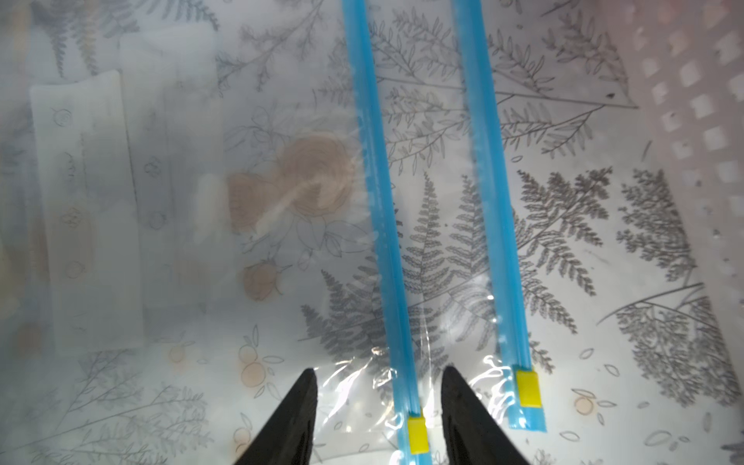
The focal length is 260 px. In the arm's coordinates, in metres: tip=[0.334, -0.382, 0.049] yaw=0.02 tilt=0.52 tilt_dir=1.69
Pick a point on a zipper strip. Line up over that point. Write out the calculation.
Zipper strip: at (407, 404)
Spot straight below the gripper: (379, 346)
Error right in the picture ≈ 0.012 m
Error up in the picture ≈ -0.025 m
Picture right, in the arm's axes = (cos(yaw), sin(yaw)) = (cos(0.02), sin(0.02)) = (1.000, 0.020)
Picture up, in the arm's axes = (-sin(yaw), cos(yaw)) = (-0.020, 1.000)
Move = error right × picture right + error up × picture up = 0.012 × (1.000, 0.020) + (-0.025) × (-0.020, 1.000) = (0.013, -0.025) m
Goal = tip + move = (0.334, -0.382) + (0.013, -0.025) = (0.347, -0.407) m
Distance to move = √(0.013² + (-0.025)²) = 0.028 m
Lined up before the move (within 0.02 m)? 0.028 ≥ 0.02, so no
